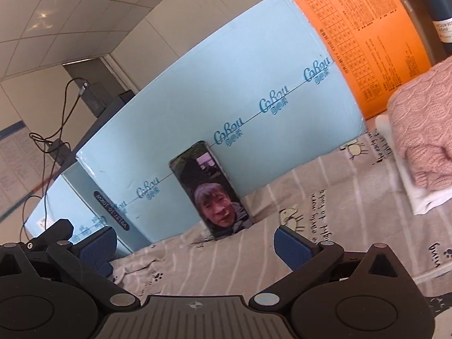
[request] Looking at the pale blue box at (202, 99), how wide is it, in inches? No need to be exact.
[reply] 10 in
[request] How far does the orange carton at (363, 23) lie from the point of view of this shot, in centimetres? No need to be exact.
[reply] 29 cm
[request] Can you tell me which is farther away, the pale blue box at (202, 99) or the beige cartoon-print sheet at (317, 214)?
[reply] The pale blue box
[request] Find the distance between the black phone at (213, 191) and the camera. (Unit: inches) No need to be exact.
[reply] 15 in
